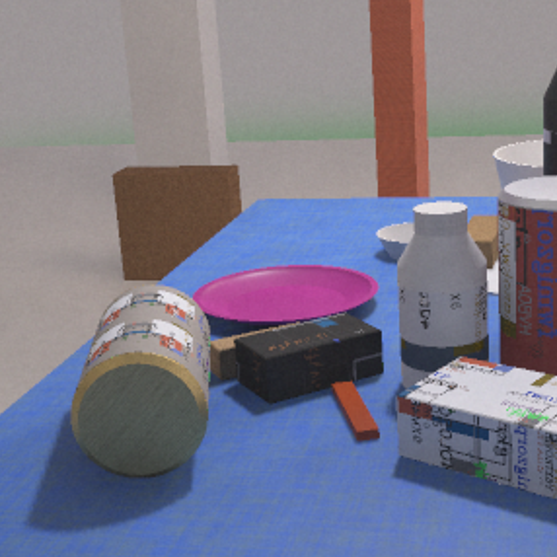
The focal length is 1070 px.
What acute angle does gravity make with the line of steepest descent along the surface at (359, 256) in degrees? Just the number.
90
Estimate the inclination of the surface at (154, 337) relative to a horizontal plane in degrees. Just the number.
16
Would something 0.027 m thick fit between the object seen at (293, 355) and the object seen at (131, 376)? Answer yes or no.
no
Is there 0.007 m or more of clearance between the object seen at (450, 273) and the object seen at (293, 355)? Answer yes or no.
yes
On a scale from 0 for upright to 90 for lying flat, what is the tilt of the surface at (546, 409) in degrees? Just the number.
90
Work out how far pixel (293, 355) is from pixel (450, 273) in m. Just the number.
0.102
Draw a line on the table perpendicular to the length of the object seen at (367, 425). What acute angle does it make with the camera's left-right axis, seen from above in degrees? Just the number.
7
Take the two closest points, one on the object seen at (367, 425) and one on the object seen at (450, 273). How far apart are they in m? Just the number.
0.030
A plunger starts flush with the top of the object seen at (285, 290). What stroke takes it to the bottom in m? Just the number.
0.009
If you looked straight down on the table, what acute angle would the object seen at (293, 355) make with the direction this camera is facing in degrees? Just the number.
64
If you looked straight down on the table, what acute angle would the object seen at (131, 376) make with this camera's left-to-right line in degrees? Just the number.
87
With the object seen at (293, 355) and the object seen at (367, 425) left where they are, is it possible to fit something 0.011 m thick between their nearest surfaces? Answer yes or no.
no
